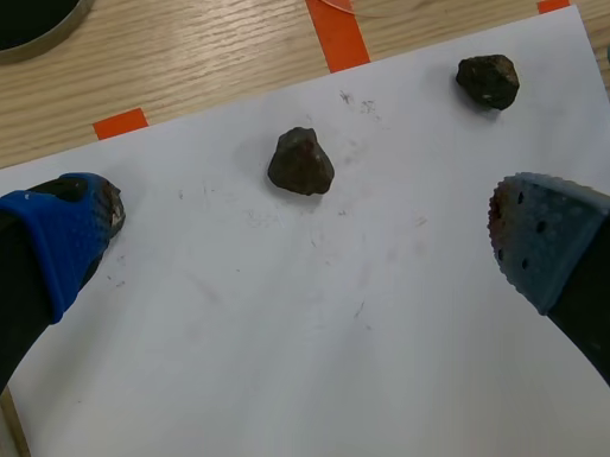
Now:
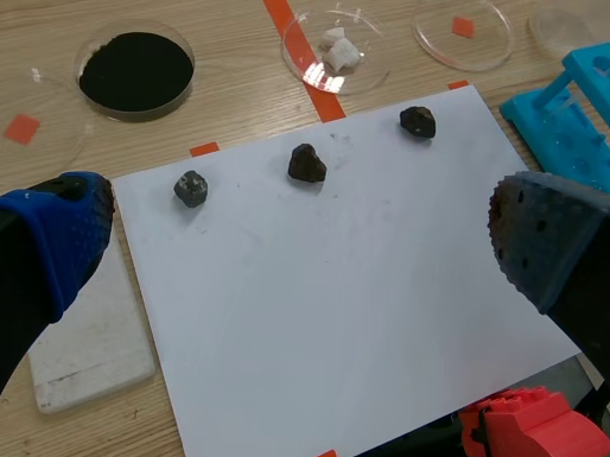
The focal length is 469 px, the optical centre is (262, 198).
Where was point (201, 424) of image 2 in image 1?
out of view
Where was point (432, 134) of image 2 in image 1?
[508, 104]
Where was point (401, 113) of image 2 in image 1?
[463, 62]
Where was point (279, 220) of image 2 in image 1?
[249, 258]
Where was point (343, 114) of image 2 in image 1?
[366, 56]
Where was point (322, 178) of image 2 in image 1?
[324, 189]
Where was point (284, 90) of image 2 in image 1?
[266, 4]
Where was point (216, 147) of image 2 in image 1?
[142, 121]
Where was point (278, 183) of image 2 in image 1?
[249, 190]
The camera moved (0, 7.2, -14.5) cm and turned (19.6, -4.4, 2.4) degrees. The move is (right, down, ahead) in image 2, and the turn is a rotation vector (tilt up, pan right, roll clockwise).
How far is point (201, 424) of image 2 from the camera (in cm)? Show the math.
In image 1: out of view, so can't triangulate
Depth by eye: about 25.7 cm
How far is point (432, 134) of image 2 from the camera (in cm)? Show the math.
In image 1: (508, 104)
Lens distortion: small
Corrected for the turn = (508, 104) rotated by (-19.6, 4.4, -2.4) degrees = (551, 254)
Shift in y = 254 - 134 = 120 px
Pixels from centre = 254 - 198 = 56 px
Depth = (focal length * move down - pixels from centre * move ahead) / shift = (469 * 7.2 - 56 * (-14.5)) / 120 = (3376.8 - (-812)) / 120 = 4188.8 / 120 = 34.9 cm
